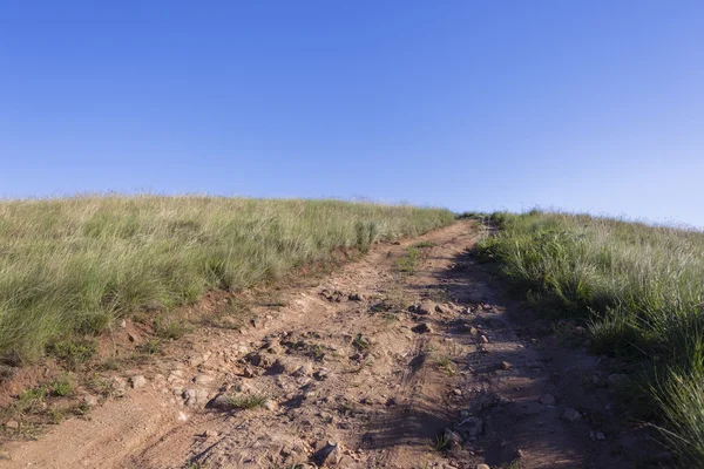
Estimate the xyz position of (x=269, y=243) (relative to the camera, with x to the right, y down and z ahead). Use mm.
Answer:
(-1373, 146, 7496)

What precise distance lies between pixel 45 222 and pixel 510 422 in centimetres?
718

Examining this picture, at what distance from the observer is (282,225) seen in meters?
8.70

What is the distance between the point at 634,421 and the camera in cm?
285

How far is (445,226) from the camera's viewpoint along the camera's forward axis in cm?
1513

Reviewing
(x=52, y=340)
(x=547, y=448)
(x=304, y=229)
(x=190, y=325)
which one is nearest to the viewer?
(x=547, y=448)

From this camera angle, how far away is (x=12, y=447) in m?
2.59

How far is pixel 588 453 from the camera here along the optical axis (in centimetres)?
270

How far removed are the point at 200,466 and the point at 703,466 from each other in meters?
2.57

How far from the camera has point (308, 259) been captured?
7574 millimetres

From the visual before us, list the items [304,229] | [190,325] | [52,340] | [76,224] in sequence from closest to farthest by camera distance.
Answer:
1. [52,340]
2. [190,325]
3. [76,224]
4. [304,229]

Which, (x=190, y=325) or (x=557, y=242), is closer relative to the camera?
(x=190, y=325)

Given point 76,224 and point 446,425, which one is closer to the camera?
point 446,425

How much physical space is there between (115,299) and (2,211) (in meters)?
4.94

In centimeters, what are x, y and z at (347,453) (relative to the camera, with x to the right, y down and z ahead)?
(-3, 134, 276)

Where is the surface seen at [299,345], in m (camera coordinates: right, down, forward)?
(-0.51, 1.09, 4.45)

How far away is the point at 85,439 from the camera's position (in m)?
2.75

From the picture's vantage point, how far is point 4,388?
3041 mm

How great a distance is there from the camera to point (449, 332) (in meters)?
4.85

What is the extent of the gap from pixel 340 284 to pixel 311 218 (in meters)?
4.29

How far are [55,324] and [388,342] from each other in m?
2.90

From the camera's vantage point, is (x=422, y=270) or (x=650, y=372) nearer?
(x=650, y=372)

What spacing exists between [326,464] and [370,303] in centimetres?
323
